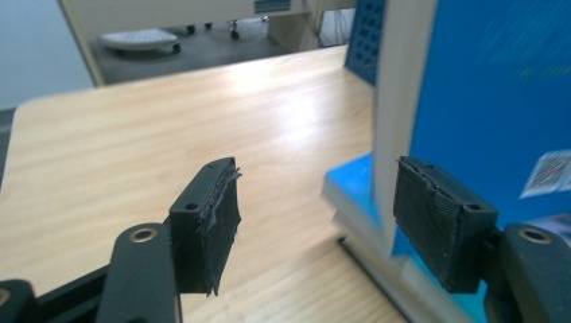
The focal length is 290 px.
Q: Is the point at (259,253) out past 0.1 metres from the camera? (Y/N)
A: Y
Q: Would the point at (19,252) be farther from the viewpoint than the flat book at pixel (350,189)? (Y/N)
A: Y
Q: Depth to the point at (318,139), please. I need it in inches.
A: 13.6 inches
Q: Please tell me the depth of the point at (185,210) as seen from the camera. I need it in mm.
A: 71 millimetres
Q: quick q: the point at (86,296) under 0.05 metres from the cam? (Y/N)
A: N
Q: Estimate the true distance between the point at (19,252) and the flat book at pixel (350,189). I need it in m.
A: 0.250 metres
